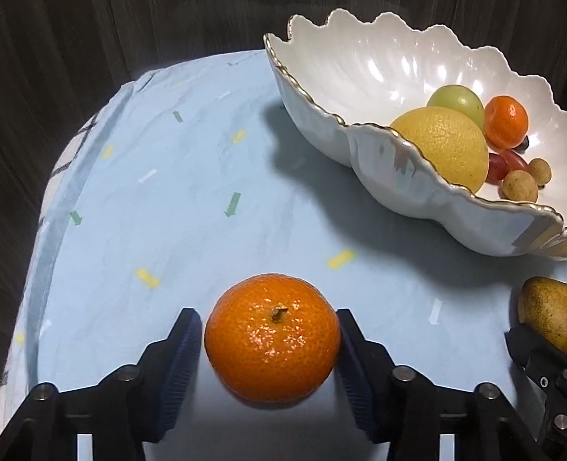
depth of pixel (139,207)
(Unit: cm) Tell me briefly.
Measured from the camera, pixel (139,207) is 15.7 centimeters away.
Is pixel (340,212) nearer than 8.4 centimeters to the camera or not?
no
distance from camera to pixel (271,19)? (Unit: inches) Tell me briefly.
The camera sees pixel (271,19) at a depth of 15.7 inches.
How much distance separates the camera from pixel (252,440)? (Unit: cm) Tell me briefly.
The camera sees pixel (252,440) at a depth of 9.2 centimeters.
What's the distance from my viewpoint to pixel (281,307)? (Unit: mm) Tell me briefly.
From the viewpoint of this photo, pixel (281,307) is 91 millimeters away.
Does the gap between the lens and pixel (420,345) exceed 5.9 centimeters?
yes
